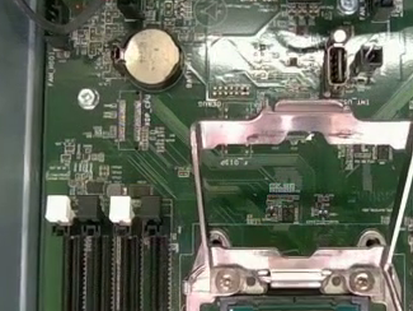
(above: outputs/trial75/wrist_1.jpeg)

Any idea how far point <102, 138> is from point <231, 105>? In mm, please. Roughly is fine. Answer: Around 48 mm.
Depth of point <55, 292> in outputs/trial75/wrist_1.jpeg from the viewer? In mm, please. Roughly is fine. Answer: It's about 181 mm away.
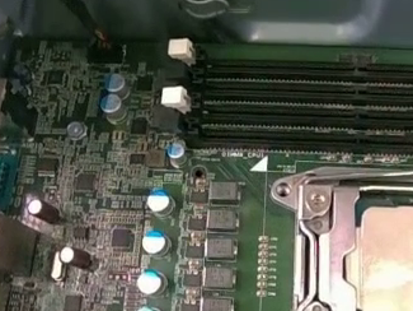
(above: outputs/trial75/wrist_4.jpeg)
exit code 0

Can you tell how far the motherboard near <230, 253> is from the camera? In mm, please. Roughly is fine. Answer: 175 mm or so.
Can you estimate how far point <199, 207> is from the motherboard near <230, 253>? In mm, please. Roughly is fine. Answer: Estimated: 23 mm.
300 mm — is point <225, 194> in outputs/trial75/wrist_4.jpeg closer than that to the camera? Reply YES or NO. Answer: YES
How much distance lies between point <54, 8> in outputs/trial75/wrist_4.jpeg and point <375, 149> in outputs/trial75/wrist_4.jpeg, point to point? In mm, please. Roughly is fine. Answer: Close to 131 mm.
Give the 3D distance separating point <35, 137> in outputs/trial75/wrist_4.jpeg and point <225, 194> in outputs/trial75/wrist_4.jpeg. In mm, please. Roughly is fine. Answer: About 80 mm.
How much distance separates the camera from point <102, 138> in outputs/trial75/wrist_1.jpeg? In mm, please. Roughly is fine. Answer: Close to 188 mm.
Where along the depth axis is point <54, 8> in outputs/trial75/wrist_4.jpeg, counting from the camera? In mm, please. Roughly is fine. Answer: Approximately 197 mm.
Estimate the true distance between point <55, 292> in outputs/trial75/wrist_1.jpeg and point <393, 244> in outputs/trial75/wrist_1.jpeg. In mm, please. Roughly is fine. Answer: Straight line: 119 mm.
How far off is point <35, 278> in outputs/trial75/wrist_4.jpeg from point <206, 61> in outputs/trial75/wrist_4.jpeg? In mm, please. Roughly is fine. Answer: Approximately 103 mm.
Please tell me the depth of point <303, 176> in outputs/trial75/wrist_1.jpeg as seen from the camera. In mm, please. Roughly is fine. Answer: Point <303, 176> in outputs/trial75/wrist_1.jpeg sits about 179 mm away.
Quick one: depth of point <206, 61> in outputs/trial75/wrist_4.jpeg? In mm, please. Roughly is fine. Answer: The camera is 202 mm from point <206, 61> in outputs/trial75/wrist_4.jpeg.
